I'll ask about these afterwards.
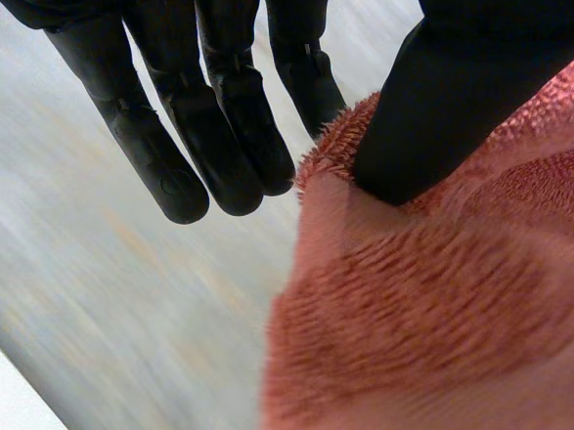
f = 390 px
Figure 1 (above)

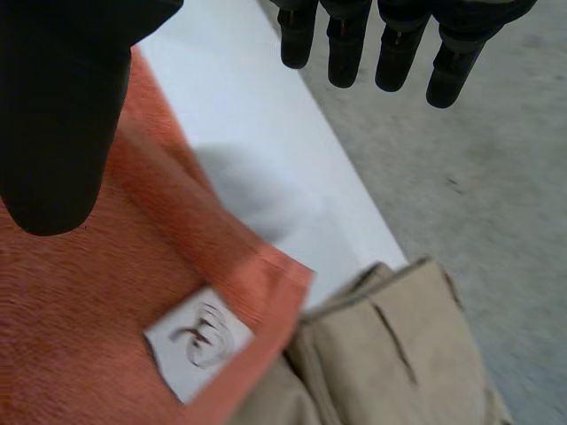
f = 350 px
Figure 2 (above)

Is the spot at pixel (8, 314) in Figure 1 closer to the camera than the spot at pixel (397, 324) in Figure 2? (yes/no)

No.

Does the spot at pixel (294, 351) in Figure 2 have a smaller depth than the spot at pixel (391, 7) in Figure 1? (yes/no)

Yes.

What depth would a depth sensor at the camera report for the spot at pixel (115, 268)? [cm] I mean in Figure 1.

53.1 cm.

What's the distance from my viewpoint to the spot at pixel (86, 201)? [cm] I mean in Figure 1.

53.8 cm.

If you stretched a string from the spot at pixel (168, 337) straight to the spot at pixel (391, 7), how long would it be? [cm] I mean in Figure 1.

58.5 cm.

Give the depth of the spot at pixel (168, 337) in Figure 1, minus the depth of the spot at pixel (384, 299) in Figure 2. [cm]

30.7 cm.

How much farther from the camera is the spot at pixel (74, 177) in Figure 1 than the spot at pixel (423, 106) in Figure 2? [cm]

7.2 cm.

